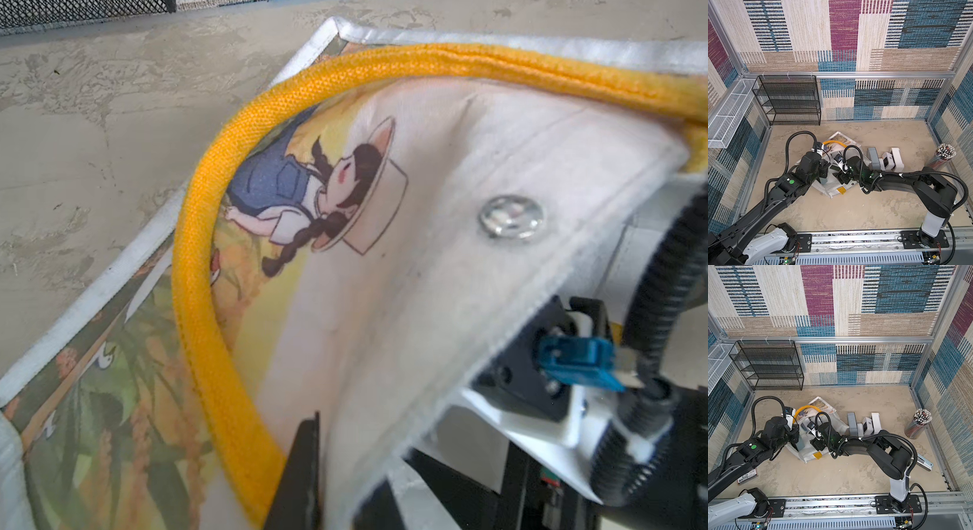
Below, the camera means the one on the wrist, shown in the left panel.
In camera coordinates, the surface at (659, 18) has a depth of 50.2 cm.
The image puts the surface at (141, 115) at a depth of 38.8 cm.
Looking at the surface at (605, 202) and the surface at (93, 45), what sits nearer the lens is the surface at (605, 202).
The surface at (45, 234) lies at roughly 33.4 cm from the camera.
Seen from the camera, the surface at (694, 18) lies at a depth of 50.9 cm.
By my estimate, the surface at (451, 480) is 19.7 cm from the camera.
